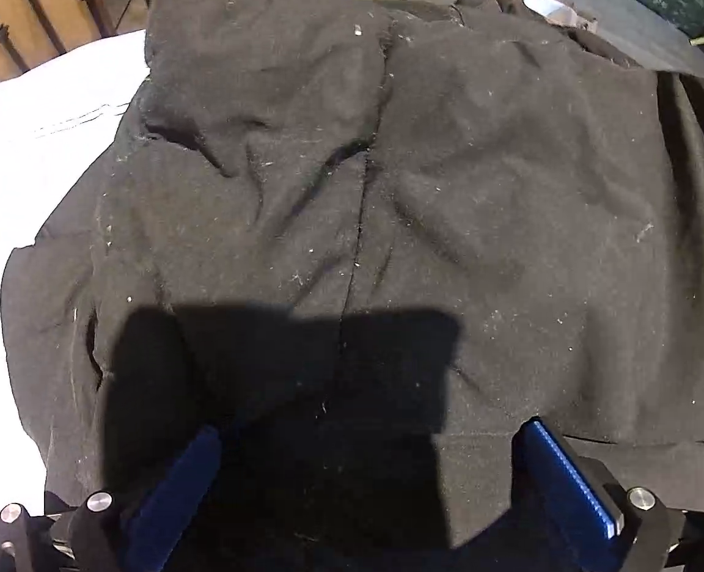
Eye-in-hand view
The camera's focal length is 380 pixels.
Query: What depth would a depth sensor at the camera report for point (114, 508), in centimeters? Digits only.
Result: 5.8
Query: quick check: point (114, 297) or point (79, 119) closer to cam?
Result: point (114, 297)
Query: From the viewpoint of this shot, is point (593, 318) under 5 centimeters away?
Result: No.
Query: Where along the depth axis is point (444, 156), counting from the camera, in centimeters? Digits only.
Result: 12.3
